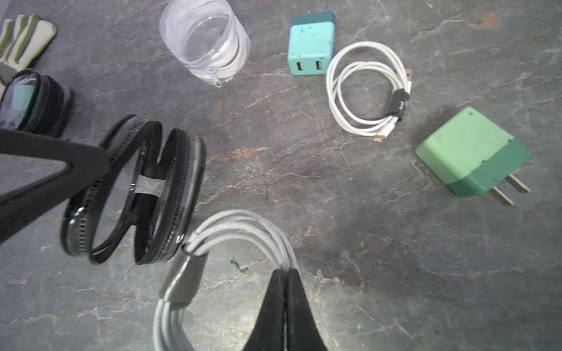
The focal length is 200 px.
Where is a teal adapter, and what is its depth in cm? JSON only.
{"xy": [313, 28], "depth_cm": 18.3}
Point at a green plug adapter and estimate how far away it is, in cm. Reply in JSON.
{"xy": [473, 155], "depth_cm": 13.0}
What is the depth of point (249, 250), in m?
0.18
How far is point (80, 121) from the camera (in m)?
0.28
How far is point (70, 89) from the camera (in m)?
0.29
